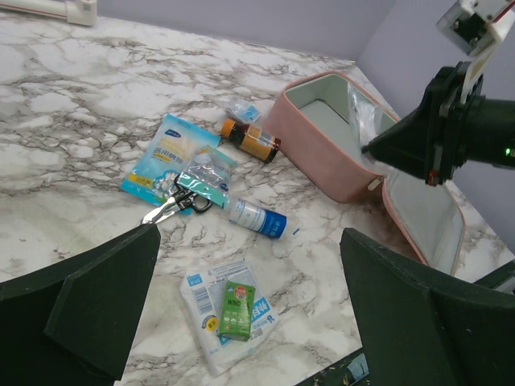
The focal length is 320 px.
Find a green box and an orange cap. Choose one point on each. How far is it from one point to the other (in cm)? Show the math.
Green box: pixel (238, 295), depth ≈ 35.3 cm
Orange cap: pixel (228, 128), depth ≈ 51.7 cm
Difference in the image plane ≈ 22.5 cm
Depth difference = 51.7 - 35.3 = 16.4 cm
Distance = √(difference in the image plane² + depth difference²) = √(22.5² + 16.4²) = 27.8 cm
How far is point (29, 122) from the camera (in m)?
0.410
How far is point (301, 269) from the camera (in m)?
0.448
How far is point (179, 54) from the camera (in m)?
0.639
